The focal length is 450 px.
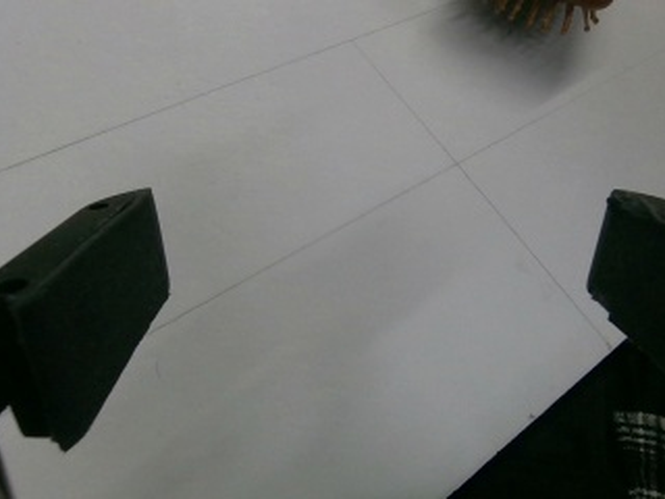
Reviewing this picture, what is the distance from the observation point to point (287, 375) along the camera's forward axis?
0.556 ft

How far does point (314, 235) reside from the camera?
0.20 meters

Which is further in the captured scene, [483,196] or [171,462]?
[483,196]

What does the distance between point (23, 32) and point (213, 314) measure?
0.17m

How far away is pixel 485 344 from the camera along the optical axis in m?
0.18

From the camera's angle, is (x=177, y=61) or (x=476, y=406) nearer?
(x=476, y=406)

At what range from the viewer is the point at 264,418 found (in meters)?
0.16

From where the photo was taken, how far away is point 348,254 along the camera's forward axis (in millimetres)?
193

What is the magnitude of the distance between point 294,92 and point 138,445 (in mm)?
169

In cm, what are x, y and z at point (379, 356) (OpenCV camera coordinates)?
(1.9, 4.2, 17.6)

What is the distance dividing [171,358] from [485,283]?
5.17 inches

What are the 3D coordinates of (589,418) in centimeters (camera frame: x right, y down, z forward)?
(10.3, 6.8, 17.5)

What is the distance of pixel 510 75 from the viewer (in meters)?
0.25

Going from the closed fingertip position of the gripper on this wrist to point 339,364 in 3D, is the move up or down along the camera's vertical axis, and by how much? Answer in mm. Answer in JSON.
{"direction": "down", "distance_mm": 49}

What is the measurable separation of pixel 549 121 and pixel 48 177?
244 millimetres

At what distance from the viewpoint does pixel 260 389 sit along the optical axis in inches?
6.55

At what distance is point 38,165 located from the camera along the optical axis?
0.19 m

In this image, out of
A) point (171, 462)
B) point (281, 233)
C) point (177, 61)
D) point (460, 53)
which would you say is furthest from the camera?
point (460, 53)

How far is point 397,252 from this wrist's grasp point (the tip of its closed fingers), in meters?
0.09

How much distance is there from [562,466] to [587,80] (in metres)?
0.21

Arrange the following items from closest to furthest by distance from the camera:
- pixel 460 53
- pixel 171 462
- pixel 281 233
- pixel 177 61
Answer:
pixel 171 462 < pixel 281 233 < pixel 177 61 < pixel 460 53

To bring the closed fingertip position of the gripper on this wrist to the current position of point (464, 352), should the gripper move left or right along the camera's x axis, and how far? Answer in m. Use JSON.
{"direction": "right", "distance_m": 0.045}

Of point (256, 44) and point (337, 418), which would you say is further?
point (256, 44)

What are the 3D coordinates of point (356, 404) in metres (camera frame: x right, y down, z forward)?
(0.009, 0.058, 0.168)

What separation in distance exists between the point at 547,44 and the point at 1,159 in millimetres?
290

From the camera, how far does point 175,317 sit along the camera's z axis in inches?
6.85

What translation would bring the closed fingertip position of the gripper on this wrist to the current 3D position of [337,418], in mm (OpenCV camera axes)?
(-7, 67, 58)
